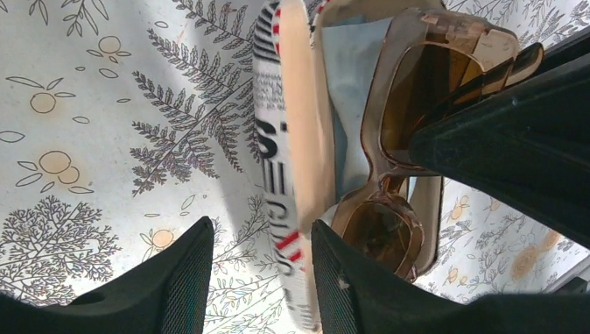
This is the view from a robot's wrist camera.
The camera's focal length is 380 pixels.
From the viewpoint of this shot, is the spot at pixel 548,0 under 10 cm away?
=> no
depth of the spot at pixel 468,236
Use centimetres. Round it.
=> 31 cm
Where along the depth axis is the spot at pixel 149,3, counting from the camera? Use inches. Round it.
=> 6 in
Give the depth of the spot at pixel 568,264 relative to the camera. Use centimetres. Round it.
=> 43 cm
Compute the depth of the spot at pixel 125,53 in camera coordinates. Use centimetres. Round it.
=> 15 cm
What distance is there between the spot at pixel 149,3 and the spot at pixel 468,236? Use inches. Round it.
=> 11 in
